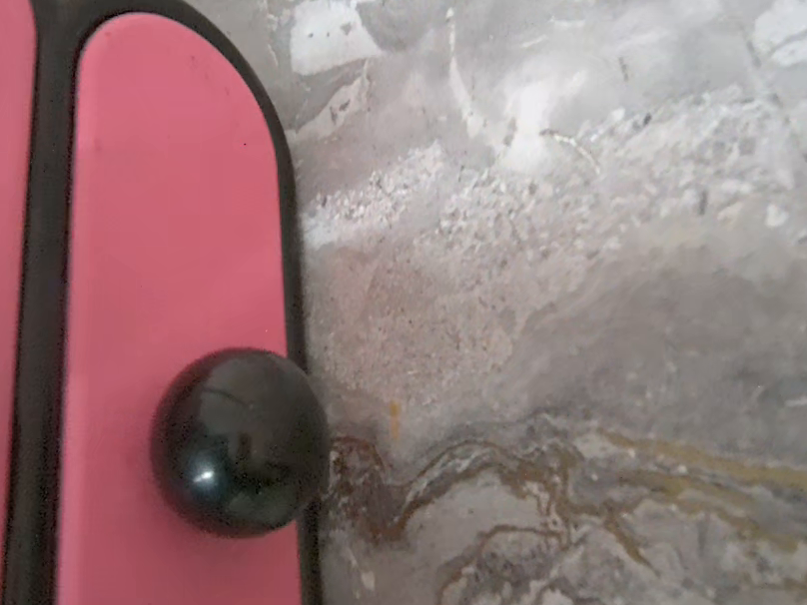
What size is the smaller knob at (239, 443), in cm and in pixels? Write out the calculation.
Physical span ~ 2.9 cm
Opposite edges: (155, 443), (327, 443)
Span in the image = 327 - 155 = 172 px
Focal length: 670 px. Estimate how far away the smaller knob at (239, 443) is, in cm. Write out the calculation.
Depth = focal length * physical span / span in the image = 670 * 2.9 / 172 = 11.3 cm
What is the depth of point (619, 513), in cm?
10.9
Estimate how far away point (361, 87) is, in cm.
16.6
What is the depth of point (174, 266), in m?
0.130
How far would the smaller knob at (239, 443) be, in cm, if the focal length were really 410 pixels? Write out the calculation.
Depth = focal length * physical span / span in the image = 410 * 2.9 / 172 = 6.9 cm
